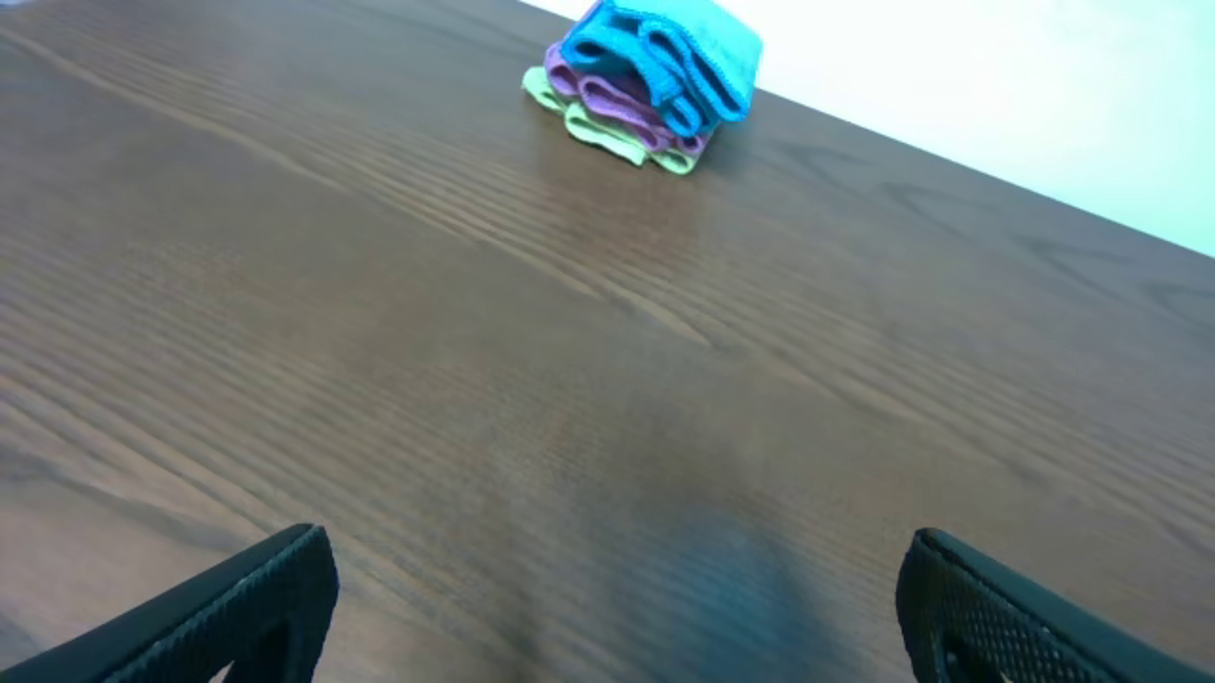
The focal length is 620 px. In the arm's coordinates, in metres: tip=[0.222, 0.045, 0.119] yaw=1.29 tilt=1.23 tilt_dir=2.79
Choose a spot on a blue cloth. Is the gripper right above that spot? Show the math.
Blue cloth: at (665, 55)
Going straight down, the gripper lands: below the picture
Offset right in the picture: about 0.039 m
Offset up in the picture: about 0.328 m
Picture right, in the arm's axes = (cos(yaw), sin(yaw)) = (cos(1.29), sin(1.29)) = (0.277, 0.961)
Picture up, in the arm's axes = (-sin(yaw), cos(yaw)) = (-0.961, 0.277)
Move = offset right * picture right + offset up * picture up = 0.039 * (0.277, 0.961) + 0.328 * (-0.961, 0.277) = (-0.304, 0.128) m
New position = tip + move = (0.222, 0.045) + (-0.304, 0.128) = (-0.082, 0.173) m
Length of the move = sqrt((-0.304)^2 + 0.128^2) = 0.330 m
Lined up (within 0.02 m)? 0.330 >= 0.02, so no
